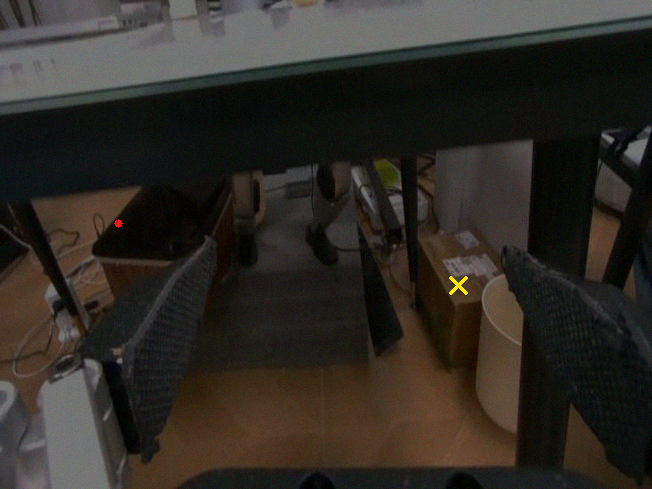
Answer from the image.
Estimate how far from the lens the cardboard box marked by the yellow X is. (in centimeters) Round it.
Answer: Around 98 cm.
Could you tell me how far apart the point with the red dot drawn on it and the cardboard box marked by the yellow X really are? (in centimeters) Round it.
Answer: Around 110 cm.
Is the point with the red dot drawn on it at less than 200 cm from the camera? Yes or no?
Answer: Yes.
